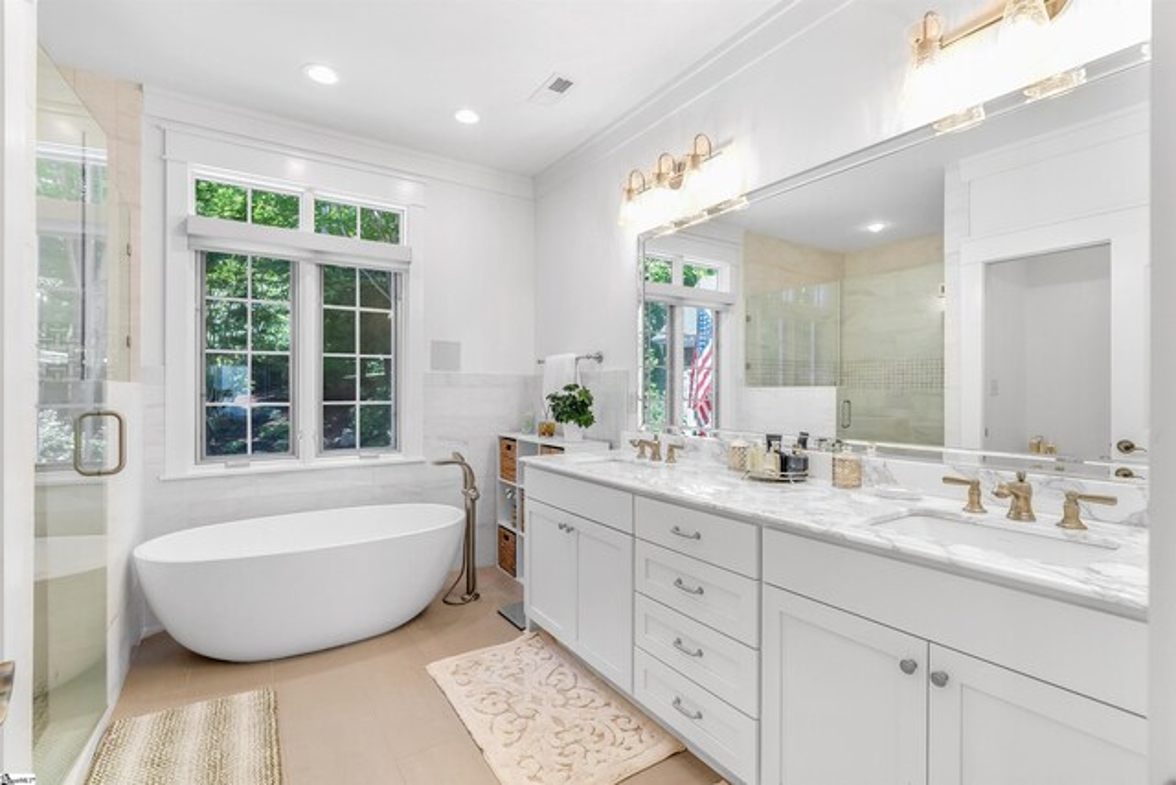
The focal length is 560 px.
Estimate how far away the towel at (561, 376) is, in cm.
341.7
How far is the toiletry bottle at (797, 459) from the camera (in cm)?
207.0
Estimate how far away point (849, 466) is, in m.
1.914
